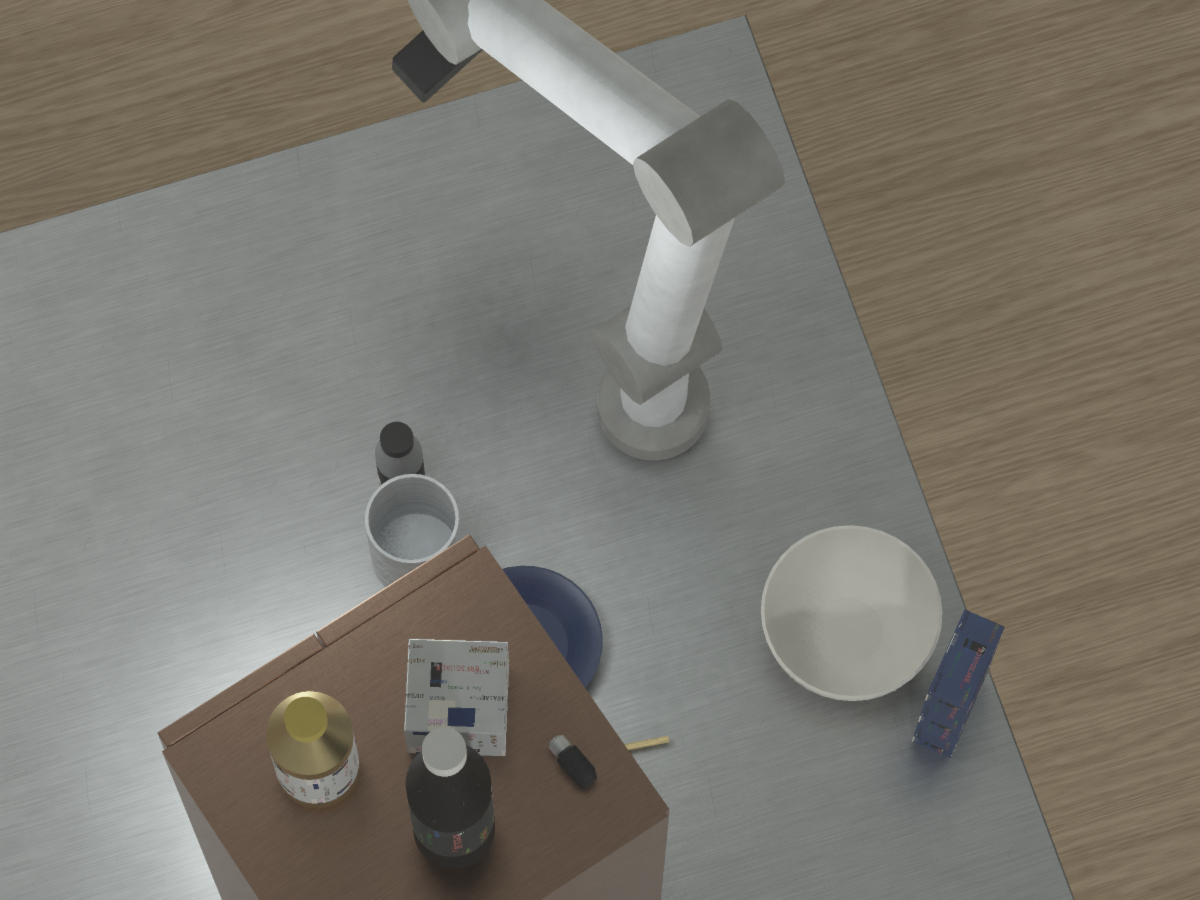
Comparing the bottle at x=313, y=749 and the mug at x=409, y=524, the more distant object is the mug.
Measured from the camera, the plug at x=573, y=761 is 2.8 meters away.
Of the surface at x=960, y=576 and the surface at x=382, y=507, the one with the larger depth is the surface at x=960, y=576.
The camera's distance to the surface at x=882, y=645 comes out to 3.5 meters.
